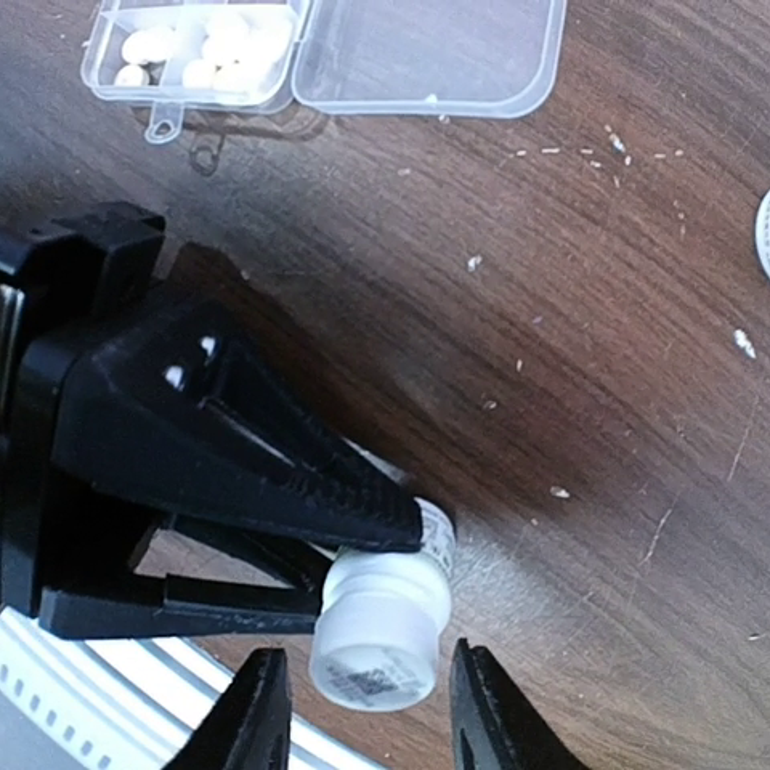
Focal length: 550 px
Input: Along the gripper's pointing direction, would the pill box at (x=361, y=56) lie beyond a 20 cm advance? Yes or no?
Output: No.
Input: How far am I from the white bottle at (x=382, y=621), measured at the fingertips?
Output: 0.4 in.
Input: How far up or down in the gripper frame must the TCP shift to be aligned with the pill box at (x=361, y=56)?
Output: Up by 4.5 in.
